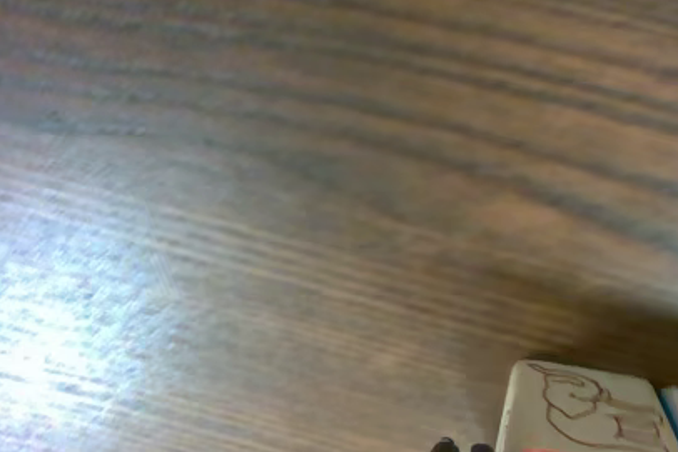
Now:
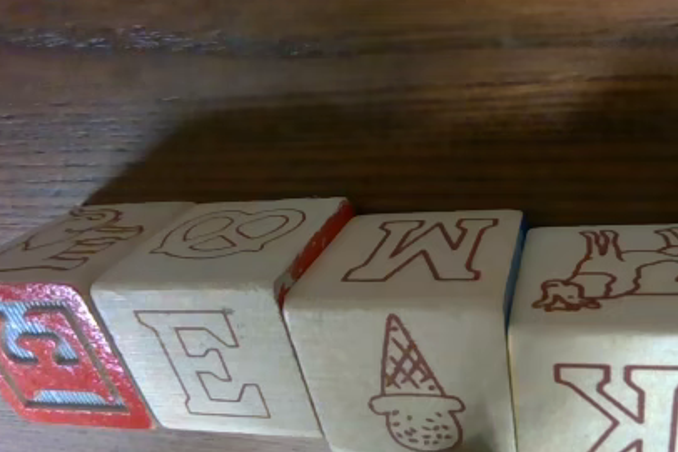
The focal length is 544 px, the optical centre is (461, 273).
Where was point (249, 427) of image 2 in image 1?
out of view
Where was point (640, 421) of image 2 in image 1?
out of view
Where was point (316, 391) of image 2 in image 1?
out of view
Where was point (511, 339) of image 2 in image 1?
out of view
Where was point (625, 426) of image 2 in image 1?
out of view
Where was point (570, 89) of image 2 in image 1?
out of view
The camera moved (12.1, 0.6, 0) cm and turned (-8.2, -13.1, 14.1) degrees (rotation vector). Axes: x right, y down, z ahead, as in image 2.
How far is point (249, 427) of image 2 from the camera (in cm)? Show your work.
Same point in image 1: out of view, so can't triangulate
Estimated depth: about 8.6 cm
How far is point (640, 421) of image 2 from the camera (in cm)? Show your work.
Same point in image 1: out of view, so can't triangulate
Estimated depth: about 7.0 cm
